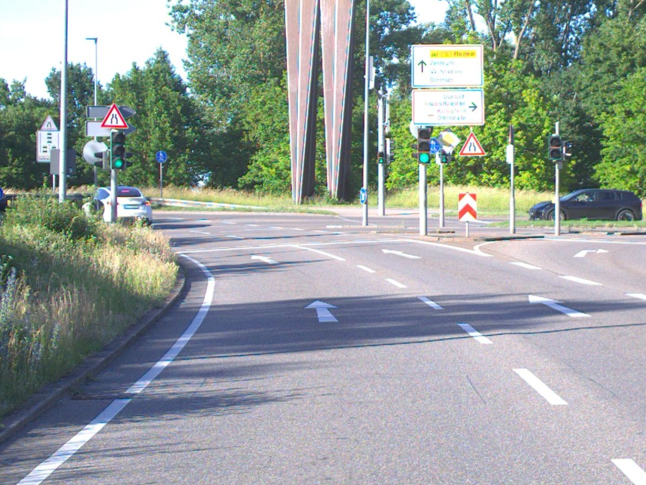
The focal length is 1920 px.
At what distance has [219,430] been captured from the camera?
1267 centimetres

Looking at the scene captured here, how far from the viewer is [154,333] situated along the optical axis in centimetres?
2154

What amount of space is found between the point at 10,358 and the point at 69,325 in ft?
7.95

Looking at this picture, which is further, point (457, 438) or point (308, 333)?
point (308, 333)

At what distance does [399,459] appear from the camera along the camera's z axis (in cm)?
1103

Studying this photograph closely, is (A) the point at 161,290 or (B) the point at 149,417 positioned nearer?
(B) the point at 149,417

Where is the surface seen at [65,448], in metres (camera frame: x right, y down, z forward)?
(-1.57, 1.24, 11.80)

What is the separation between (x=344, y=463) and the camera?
1095cm

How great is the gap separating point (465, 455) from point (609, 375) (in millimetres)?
5074

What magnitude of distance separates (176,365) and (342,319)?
5.92m

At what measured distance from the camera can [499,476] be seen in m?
10.3

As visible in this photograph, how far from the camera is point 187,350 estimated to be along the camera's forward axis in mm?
18933

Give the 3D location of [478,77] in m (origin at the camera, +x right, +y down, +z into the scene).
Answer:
(4.79, -5.05, 59.11)

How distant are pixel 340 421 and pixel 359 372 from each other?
11.8ft

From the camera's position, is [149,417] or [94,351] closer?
[149,417]

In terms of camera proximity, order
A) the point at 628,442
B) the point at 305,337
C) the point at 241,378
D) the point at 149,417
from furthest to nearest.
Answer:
1. the point at 305,337
2. the point at 241,378
3. the point at 149,417
4. the point at 628,442

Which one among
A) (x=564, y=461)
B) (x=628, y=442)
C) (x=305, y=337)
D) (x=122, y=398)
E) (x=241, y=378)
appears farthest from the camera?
(x=305, y=337)

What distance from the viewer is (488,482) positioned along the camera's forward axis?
33.5ft

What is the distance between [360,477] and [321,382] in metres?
5.35

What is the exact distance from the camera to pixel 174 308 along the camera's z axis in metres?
25.0

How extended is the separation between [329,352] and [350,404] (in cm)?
460

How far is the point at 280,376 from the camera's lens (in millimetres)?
16419

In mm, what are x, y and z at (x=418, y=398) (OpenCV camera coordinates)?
(717, 1168, 14478)
